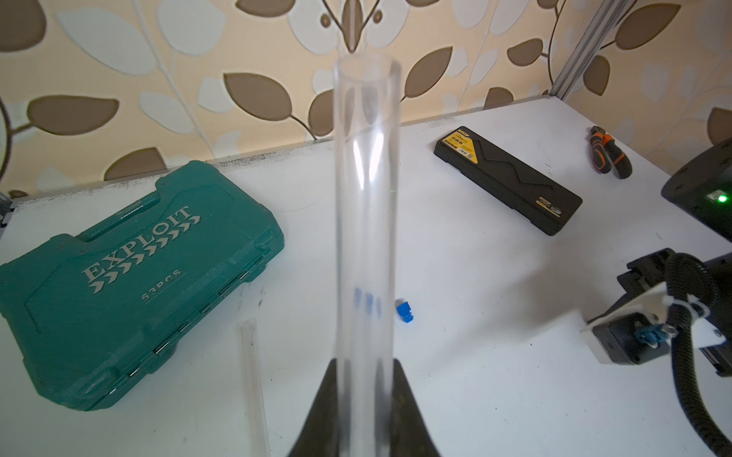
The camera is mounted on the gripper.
Prompt: Work out how far the spot at pixel (207, 300) is from the camera's viewpoint.
Response: 27.8 cm

Prompt: The spot at pixel (663, 246) and the spot at pixel (65, 77): which is further from the camera?
Response: the spot at pixel (663, 246)

Prompt: Along the viewing direction, how far away is the spot at pixel (496, 275)?
Response: 35.6 cm

Prompt: Distance between the spot at pixel (65, 77) and the spot at pixel (496, 275) please
Response: 62.7 cm

Prompt: Camera-to-spot at pixel (111, 210) range?
Response: 38.6 cm

Prompt: Is the spot at pixel (174, 210) or the spot at pixel (103, 115) the nearer one?
Response: the spot at pixel (174, 210)

Prompt: What is the Euclidean distance between the spot at pixel (103, 115) and the spot at pixel (111, 210)?
Response: 13.1 cm

